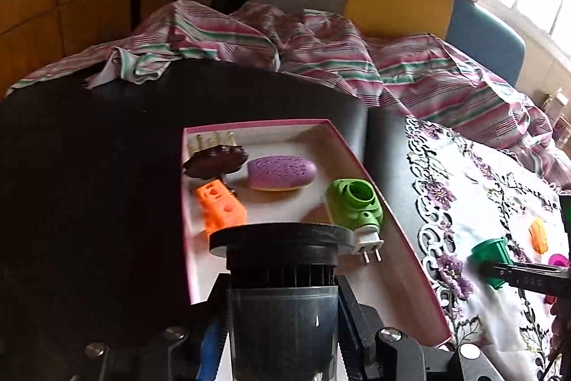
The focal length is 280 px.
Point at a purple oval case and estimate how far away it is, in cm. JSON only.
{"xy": [269, 173], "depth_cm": 27.9}
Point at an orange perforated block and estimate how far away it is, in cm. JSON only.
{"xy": [222, 207], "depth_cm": 20.0}
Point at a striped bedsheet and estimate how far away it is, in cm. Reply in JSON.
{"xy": [418, 75], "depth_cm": 64.6}
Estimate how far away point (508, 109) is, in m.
0.501
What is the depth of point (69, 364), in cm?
15.0
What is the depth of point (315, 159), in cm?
34.1
